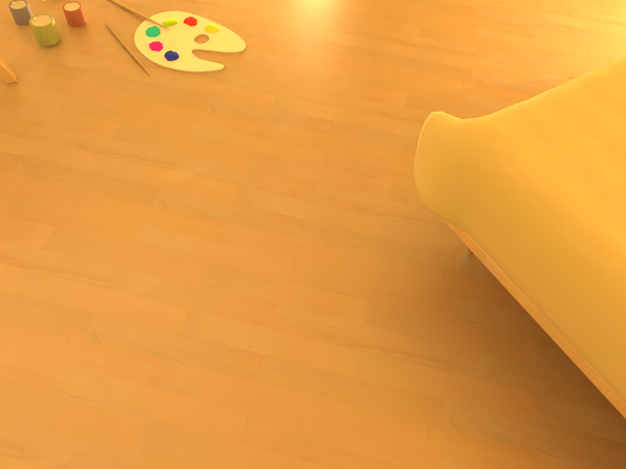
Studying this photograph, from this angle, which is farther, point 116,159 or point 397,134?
point 397,134

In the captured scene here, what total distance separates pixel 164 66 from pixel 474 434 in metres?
1.40

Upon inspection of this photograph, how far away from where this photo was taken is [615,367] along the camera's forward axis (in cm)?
90

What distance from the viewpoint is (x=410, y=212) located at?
4.81 feet

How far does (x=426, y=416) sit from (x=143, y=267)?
29.0 inches

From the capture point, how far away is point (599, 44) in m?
1.99

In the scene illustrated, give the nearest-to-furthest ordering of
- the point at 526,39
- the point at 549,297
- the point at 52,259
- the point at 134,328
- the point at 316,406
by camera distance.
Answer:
the point at 549,297 → the point at 316,406 → the point at 134,328 → the point at 52,259 → the point at 526,39

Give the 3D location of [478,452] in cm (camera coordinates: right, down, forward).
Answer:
(34, 45, 111)

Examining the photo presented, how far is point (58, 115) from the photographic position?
158cm

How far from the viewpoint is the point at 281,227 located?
1.41 metres

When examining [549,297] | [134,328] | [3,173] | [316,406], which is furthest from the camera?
[3,173]

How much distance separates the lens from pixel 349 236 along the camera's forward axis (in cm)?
141

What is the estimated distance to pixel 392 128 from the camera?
165 centimetres

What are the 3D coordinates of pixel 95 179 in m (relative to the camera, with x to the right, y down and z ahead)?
(-0.59, -0.15, 1.46)

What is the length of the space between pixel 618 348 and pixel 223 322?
787 mm

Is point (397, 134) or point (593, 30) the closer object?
point (397, 134)

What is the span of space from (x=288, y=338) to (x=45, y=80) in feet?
3.72

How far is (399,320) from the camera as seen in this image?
50.2 inches

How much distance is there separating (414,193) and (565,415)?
66 cm

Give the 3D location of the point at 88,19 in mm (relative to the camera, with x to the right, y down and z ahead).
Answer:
(-771, -738, 1861)

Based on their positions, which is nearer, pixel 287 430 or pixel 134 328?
pixel 287 430

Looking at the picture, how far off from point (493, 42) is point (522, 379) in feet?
4.17

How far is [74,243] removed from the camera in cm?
133
